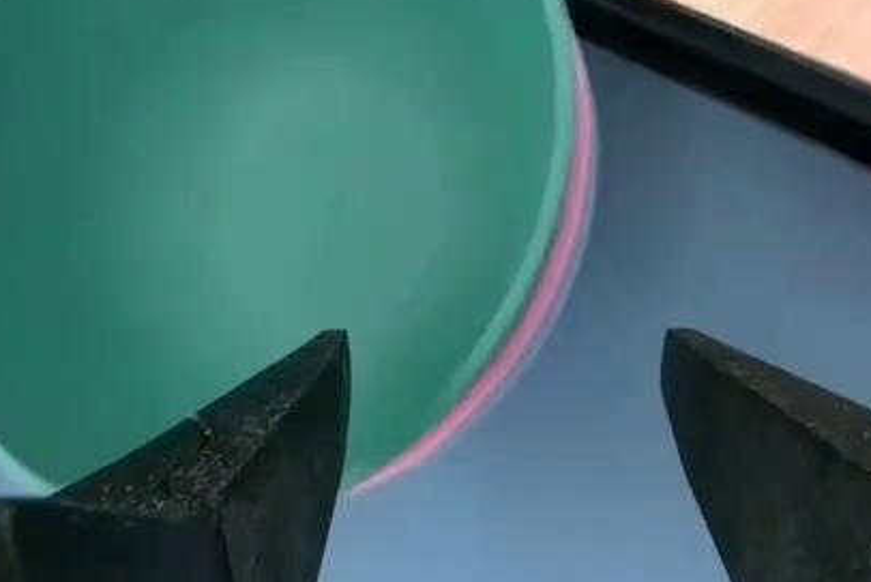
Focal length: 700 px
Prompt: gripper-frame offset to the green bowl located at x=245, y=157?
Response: The arm brings its fingertips to the green bowl by translating the gripper 63 millimetres left, 13 millimetres up and 85 millimetres forward.

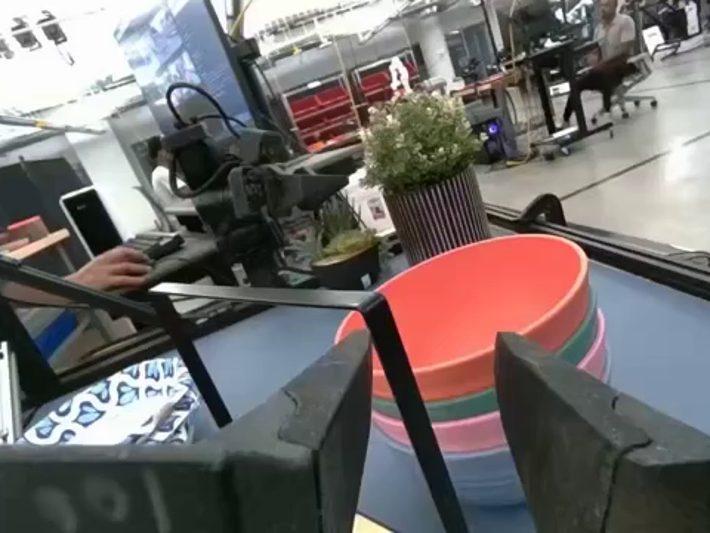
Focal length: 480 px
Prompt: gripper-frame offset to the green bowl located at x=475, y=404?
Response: The arm brings its fingertips to the green bowl located at x=475, y=404 by translating the gripper 29 millimetres right, 82 millimetres down and 92 millimetres forward.

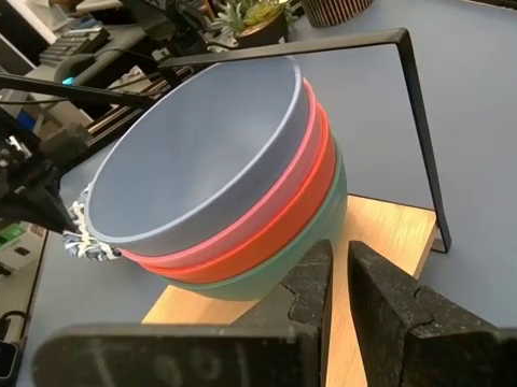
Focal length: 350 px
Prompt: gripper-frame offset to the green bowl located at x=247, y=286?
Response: The arm brings its fingertips to the green bowl by translating the gripper 43 millimetres left, 55 millimetres down and 61 millimetres forward.

